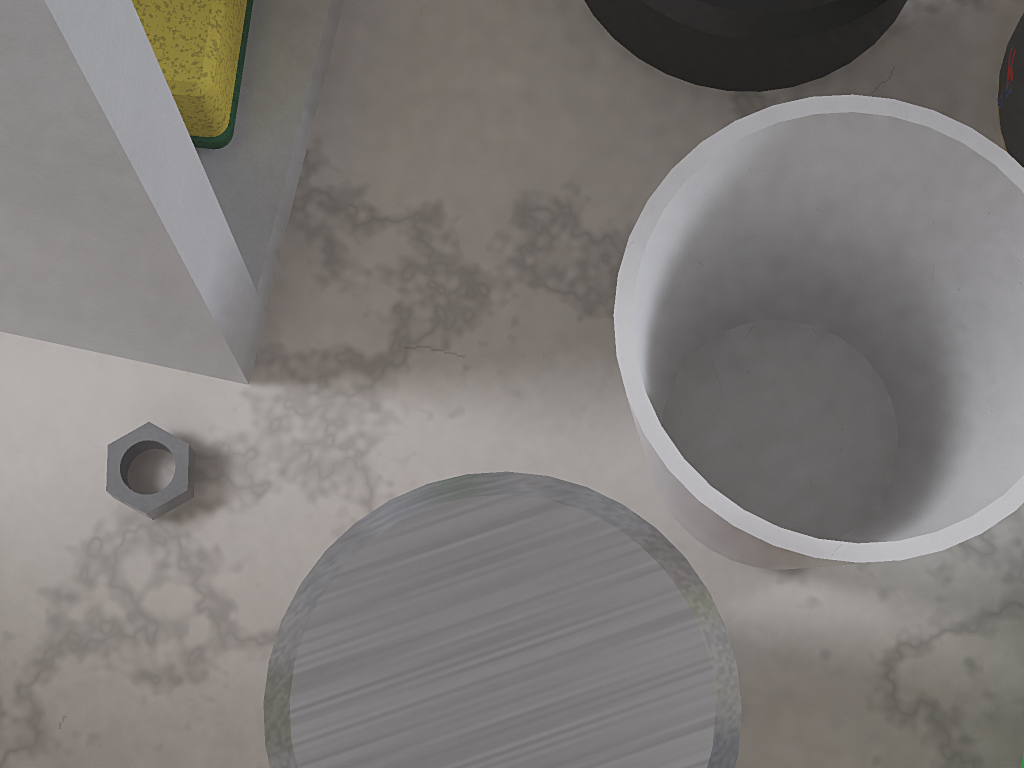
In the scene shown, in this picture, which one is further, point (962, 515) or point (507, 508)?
point (962, 515)

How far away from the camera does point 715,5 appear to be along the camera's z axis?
1.275 feet

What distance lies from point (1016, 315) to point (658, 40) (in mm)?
104

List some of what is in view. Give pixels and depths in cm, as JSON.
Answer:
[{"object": "cup", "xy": [830, 334], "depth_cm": 40.6}]

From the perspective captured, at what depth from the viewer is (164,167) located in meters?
0.29

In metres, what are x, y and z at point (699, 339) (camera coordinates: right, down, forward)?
(0.038, -0.009, 0.400)

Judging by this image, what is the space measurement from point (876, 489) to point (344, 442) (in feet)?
0.35

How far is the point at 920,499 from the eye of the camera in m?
0.36

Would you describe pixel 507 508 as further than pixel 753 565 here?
No

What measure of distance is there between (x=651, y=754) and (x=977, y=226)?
0.391 feet

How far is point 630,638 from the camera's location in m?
0.27

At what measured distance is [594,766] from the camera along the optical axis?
0.27 m

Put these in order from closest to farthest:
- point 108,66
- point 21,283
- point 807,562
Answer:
point 108,66 → point 807,562 → point 21,283

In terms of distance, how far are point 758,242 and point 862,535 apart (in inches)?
2.30

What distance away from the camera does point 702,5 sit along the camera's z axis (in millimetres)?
389

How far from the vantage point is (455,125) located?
42.0 centimetres

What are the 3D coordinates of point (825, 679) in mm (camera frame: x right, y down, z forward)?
(62, 58, 394)

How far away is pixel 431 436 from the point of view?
0.40 m
